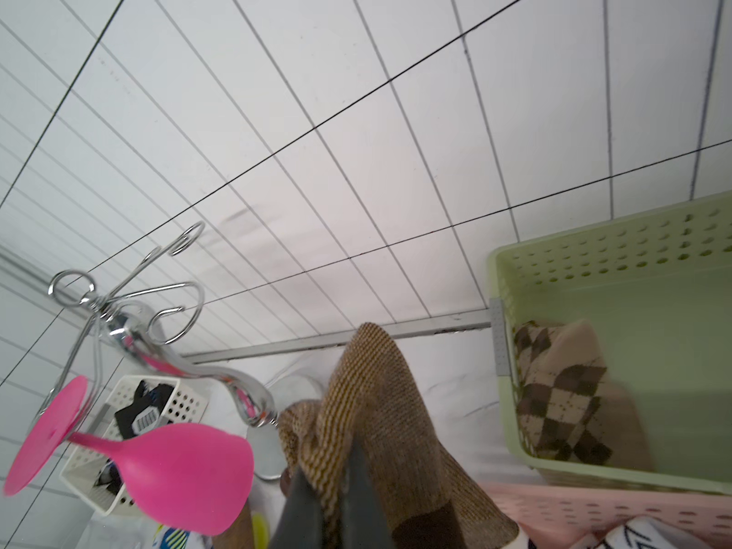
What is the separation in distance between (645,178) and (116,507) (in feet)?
2.536

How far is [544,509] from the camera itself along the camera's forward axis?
0.785 ft

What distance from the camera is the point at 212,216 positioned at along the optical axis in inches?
15.85

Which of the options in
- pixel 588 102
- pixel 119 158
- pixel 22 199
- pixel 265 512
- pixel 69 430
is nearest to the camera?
pixel 69 430

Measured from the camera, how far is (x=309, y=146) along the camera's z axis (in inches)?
12.26

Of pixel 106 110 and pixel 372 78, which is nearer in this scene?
pixel 372 78

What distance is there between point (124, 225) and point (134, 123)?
0.658ft

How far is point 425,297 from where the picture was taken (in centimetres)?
46.0

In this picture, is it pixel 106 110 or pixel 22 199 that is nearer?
pixel 106 110

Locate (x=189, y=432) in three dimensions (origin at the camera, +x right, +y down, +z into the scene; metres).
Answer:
(-0.164, 0.137, 0.266)

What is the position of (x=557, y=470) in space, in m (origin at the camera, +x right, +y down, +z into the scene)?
(0.133, 0.129, 0.234)

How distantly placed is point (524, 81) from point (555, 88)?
0.024 meters

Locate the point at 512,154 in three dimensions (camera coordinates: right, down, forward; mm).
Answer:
(129, -101, 295)

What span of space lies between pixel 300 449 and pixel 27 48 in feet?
1.492

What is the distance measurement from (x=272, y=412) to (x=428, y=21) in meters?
0.442

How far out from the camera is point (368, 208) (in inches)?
14.12

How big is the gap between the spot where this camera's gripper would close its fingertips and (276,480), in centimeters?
39.0

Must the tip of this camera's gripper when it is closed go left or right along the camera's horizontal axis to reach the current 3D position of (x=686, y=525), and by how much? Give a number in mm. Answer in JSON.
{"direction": "right", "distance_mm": 201}

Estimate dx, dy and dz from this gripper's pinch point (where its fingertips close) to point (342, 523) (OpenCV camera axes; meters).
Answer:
(0.006, -0.002, -0.030)

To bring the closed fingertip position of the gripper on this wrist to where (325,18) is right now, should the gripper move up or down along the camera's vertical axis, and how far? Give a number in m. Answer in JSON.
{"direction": "up", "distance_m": 0.234}

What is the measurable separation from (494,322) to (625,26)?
22.4 centimetres

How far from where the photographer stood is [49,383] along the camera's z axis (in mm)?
588

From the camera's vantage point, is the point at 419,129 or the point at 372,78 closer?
the point at 372,78

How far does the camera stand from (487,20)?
0.227 m

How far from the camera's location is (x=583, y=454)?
27.3 cm

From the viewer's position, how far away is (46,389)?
1.907 ft

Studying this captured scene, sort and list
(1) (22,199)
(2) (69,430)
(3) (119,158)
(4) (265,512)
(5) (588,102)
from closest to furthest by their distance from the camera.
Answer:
(2) (69,430) < (5) (588,102) < (3) (119,158) < (4) (265,512) < (1) (22,199)
